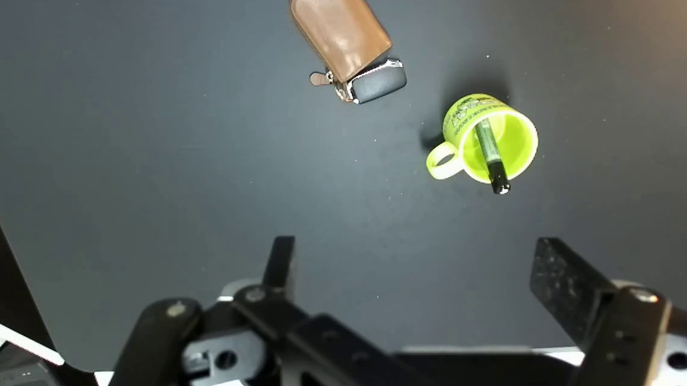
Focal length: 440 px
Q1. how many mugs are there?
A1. there's one mug.

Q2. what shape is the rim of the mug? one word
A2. round

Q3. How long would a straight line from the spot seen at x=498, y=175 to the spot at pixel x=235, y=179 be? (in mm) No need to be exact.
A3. 345 mm.

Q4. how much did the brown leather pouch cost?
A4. can't tell from the photo

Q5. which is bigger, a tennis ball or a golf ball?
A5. a tennis ball

